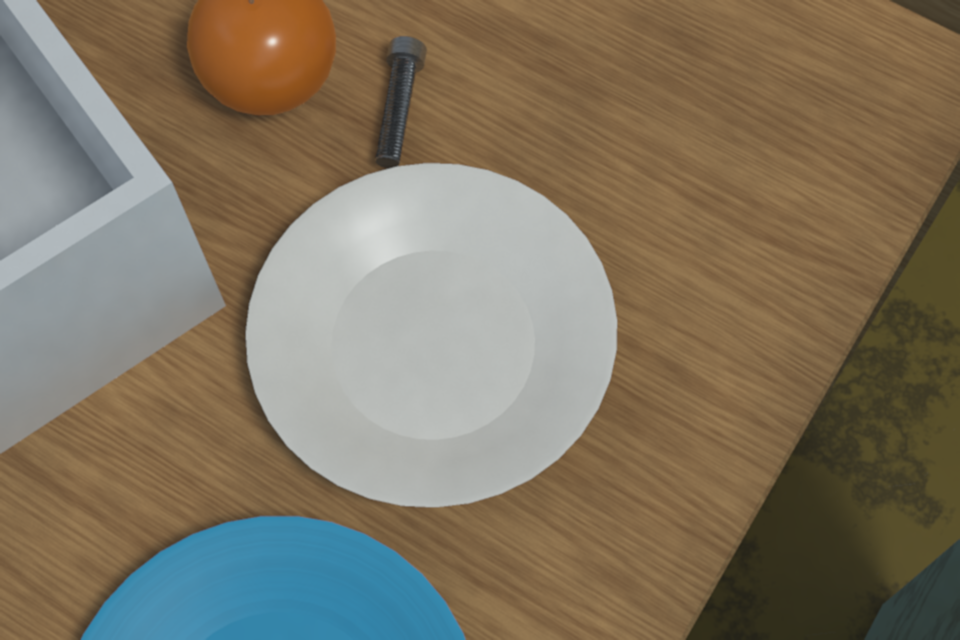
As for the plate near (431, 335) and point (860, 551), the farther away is point (860, 551).
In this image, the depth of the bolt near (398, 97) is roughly 70 cm.
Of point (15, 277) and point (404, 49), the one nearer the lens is point (15, 277).
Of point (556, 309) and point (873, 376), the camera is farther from point (873, 376).
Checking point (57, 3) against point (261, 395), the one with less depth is point (261, 395).
